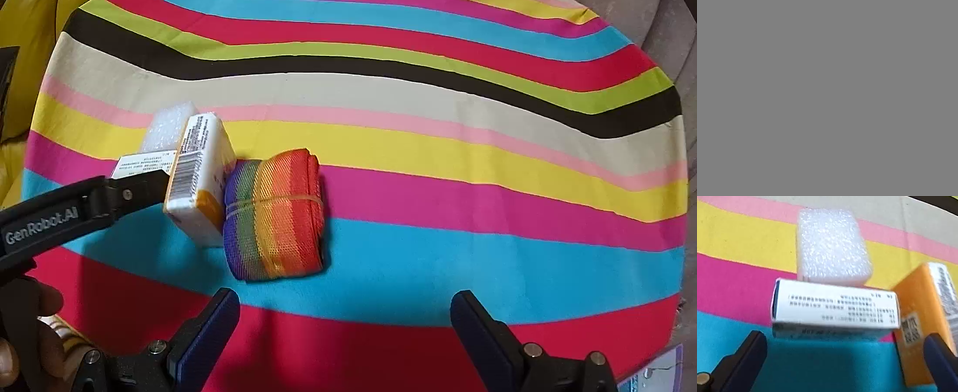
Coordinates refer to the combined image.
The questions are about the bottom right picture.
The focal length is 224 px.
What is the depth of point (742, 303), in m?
0.135
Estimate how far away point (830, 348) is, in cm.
14.0
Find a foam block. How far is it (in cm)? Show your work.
Location: (832, 246)
Endpoints: (796, 246), (866, 248)
Span in pixels = sqrt((866 - 796)^2 + (248 - 246)^2) = 70 px
True span: about 4.6 cm
Depth = focal length * true span / span in pixels = 224 * 4.6 / 70 = 14.7 cm
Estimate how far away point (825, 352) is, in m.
0.137
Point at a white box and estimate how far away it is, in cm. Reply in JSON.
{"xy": [835, 314], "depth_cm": 11.7}
